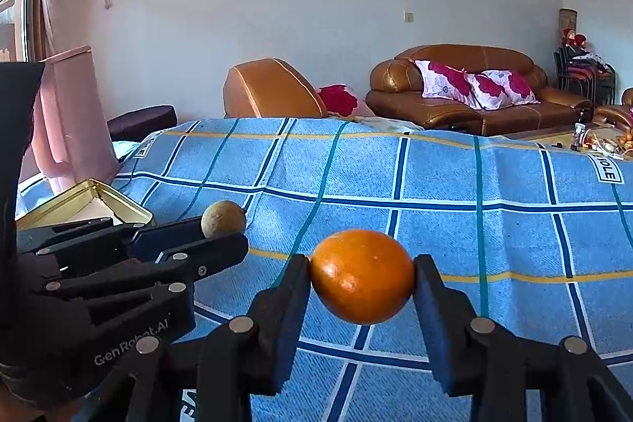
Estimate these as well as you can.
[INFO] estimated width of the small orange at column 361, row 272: 1.3 inches
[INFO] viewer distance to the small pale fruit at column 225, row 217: 6.6 inches
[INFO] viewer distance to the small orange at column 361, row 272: 3.9 inches
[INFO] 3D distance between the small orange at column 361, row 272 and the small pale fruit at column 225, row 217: 4.1 inches
